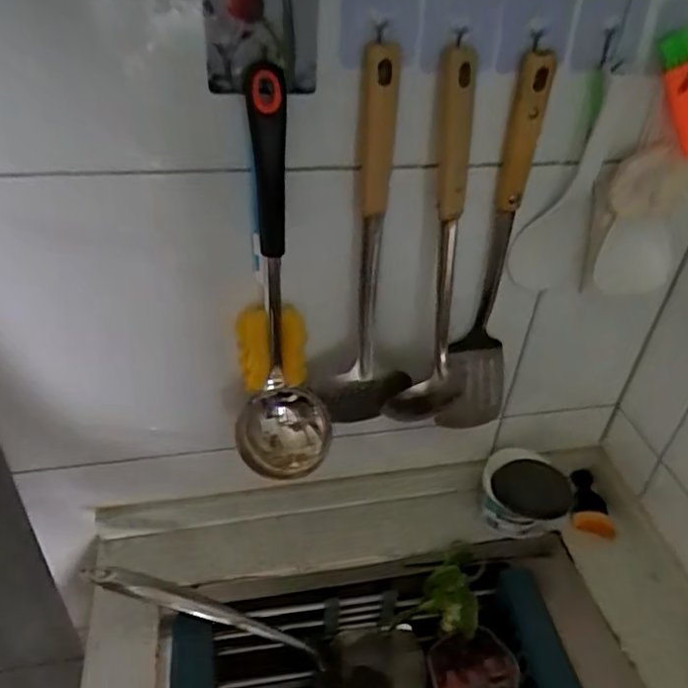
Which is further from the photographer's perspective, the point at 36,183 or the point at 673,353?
the point at 673,353

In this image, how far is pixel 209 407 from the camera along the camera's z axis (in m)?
0.62

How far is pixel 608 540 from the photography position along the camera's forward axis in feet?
2.34

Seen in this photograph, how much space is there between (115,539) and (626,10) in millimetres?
684

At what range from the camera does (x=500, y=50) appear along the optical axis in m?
0.45

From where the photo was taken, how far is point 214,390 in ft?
1.98

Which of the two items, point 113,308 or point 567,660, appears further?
point 567,660

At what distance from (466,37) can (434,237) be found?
149mm

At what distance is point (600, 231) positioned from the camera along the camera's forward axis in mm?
558

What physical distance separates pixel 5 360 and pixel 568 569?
0.62 m

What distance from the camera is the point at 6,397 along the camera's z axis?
22.27 inches

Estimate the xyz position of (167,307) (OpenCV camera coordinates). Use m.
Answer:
(-0.155, -0.032, 0.545)

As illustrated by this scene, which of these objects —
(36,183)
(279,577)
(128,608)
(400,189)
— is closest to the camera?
(36,183)

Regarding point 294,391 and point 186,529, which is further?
point 186,529

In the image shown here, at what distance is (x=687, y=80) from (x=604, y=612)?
51.8cm

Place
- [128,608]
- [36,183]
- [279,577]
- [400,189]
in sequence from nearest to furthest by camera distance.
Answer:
1. [36,183]
2. [400,189]
3. [128,608]
4. [279,577]

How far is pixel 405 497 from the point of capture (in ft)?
2.44

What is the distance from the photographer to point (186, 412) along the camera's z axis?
0.62 m

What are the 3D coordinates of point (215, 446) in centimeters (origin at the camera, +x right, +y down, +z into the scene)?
(-13.4, 10.7, 64.2)

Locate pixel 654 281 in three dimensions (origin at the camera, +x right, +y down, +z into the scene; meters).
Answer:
(0.284, -0.057, 0.562)

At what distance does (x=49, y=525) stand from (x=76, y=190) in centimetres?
38.7

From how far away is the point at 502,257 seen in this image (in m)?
0.57

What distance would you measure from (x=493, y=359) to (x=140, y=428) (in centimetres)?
36.9
